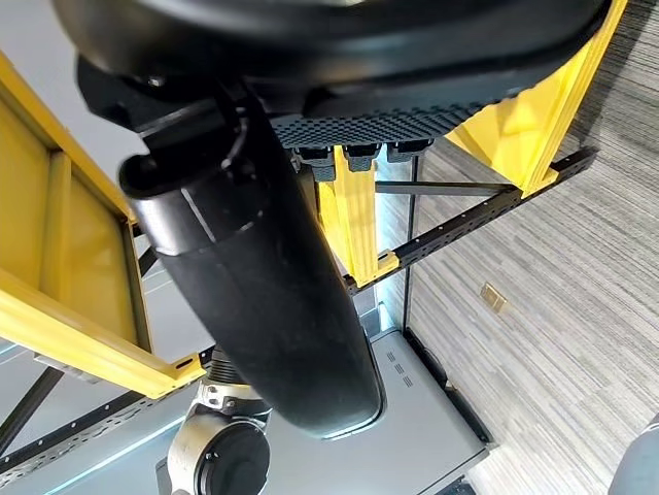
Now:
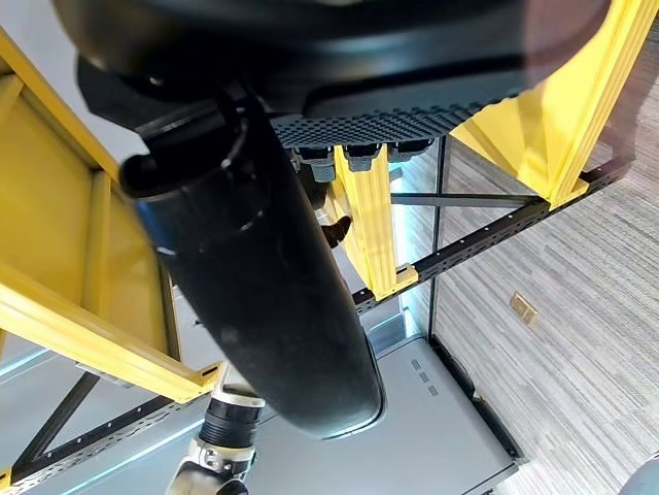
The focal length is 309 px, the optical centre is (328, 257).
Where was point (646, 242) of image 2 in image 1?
[609, 230]
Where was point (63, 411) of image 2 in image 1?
[21, 413]
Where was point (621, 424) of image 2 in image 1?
[585, 405]
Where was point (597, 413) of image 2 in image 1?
[563, 395]
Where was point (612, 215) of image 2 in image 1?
[577, 204]
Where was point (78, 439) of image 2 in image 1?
[39, 441]
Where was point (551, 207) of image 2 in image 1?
[523, 195]
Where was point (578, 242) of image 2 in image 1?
[545, 232]
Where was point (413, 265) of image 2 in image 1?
[393, 251]
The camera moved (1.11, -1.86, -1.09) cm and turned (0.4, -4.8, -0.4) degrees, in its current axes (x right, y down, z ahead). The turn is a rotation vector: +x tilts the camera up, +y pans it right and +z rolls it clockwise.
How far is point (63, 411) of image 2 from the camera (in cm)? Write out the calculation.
Match in image 1: (21, 413)
Lens distortion: small
Without the rotation = (21, 413) rotated by (-0.4, 4.8, 0.4) degrees = (67, 402)
Disparity in y = 402 - 411 = -9 px, too small to triangulate
Depth: about 54.4 cm
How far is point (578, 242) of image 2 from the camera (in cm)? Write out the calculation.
Match in image 1: (545, 232)
Lens distortion: small
Without the rotation = (545, 232) rotated by (-0.4, 4.8, 0.4) degrees = (586, 234)
Disparity in x = 586 - 578 = 8 px, too small to triangulate
Depth: about 77.1 cm
